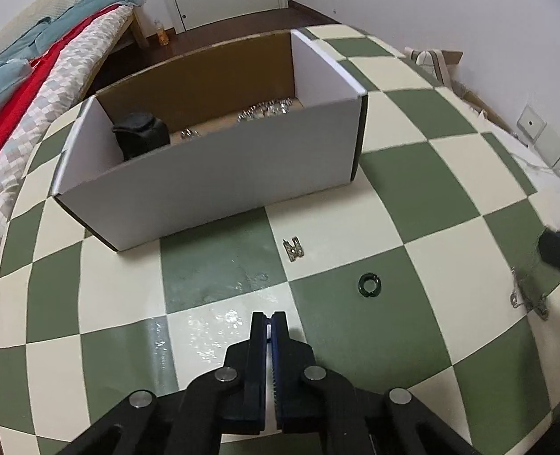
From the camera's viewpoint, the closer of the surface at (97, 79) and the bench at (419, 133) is the bench at (419, 133).
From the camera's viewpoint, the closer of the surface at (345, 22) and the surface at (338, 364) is the surface at (338, 364).
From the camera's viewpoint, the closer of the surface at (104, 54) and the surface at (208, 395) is the surface at (208, 395).
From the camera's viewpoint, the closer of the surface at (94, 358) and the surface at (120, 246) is the surface at (94, 358).
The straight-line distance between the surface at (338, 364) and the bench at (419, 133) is 20.0 cm.
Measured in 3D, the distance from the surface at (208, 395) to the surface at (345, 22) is 176.6 cm.
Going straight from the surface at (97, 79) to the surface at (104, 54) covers 115.9 cm.
